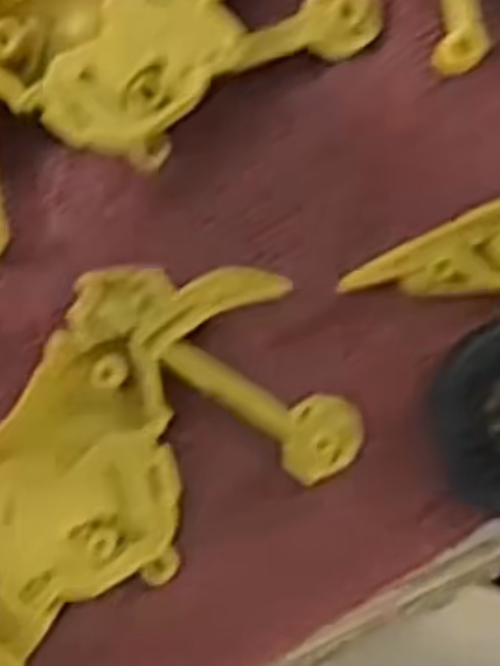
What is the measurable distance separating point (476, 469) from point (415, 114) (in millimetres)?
67

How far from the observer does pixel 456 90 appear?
0.21 metres

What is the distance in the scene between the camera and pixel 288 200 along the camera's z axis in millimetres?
217

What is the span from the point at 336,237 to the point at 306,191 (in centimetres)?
1.1

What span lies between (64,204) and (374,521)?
8.5cm

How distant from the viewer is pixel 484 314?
0.21 metres

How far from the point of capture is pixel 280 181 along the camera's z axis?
0.22 metres

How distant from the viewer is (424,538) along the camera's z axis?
8.55 inches

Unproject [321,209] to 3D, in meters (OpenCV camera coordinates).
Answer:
(0.014, -0.024, 0.216)

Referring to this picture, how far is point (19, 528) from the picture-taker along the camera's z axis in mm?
209

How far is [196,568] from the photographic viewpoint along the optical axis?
217 mm

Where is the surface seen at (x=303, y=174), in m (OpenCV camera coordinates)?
(0.010, -0.031, 0.217)

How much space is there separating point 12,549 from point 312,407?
62 mm

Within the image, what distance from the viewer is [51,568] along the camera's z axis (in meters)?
0.21

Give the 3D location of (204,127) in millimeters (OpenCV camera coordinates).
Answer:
(-9, -41, 218)

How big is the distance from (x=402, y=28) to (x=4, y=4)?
0.08 meters

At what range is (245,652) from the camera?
22.2cm

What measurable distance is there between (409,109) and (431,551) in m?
0.08
